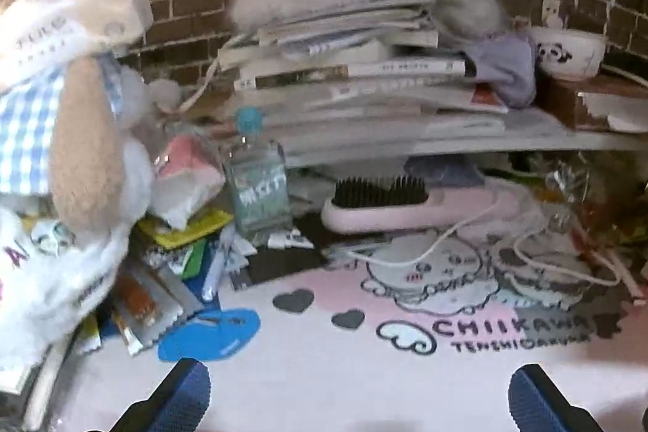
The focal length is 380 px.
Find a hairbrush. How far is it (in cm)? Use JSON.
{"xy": [387, 206], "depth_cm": 32.4}
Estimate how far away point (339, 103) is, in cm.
35.2
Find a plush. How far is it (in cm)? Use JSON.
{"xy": [87, 157], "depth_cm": 15.8}
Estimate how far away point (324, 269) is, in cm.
29.7
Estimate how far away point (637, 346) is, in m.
0.221
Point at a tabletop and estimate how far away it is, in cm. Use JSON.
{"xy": [356, 394], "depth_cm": 20.3}
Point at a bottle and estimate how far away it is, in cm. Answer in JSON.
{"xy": [257, 184], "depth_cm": 30.6}
